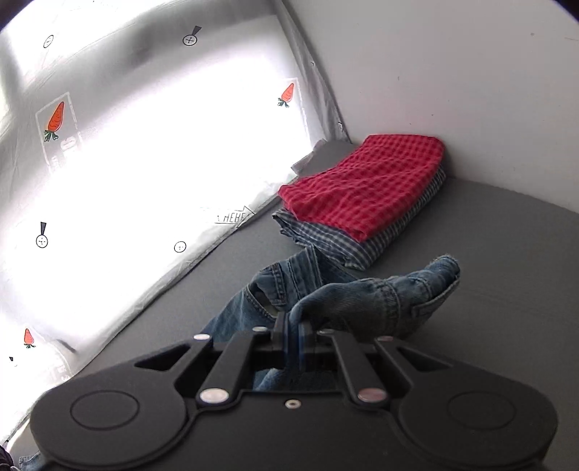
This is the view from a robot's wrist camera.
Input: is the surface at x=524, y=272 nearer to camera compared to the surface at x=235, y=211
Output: Yes
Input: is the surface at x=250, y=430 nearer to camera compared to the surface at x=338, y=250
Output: Yes
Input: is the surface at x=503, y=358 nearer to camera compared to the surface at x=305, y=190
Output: Yes
